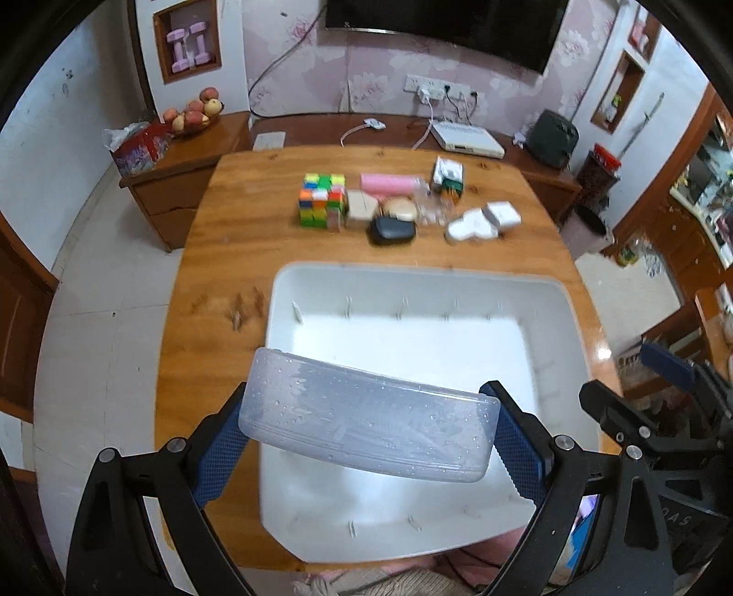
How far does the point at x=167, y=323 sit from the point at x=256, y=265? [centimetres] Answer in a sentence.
As the crow flies, the point at x=256, y=265 to the point at x=167, y=323 is 13.9 centimetres.
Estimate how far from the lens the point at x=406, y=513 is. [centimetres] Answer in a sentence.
The distance from the camera to the point at x=406, y=513 is 22.1 centimetres.
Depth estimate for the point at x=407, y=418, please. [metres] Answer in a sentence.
From the viewpoint of this photo, the point at x=407, y=418 is 0.087 metres away.
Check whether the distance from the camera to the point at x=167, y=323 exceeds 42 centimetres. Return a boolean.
false
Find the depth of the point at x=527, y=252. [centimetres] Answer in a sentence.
In camera coordinates, the point at x=527, y=252 has a depth of 40.5 centimetres.
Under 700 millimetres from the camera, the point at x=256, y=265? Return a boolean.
true
